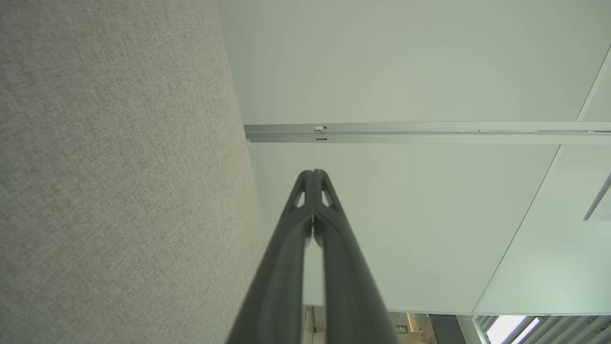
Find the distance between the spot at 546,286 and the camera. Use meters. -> 0.967
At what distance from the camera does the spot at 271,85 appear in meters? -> 0.656
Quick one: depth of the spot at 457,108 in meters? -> 0.642
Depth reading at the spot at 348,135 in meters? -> 0.715
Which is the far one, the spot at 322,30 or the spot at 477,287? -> spot at 477,287
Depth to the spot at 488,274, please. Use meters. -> 0.967
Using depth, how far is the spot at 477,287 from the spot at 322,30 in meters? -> 1.225
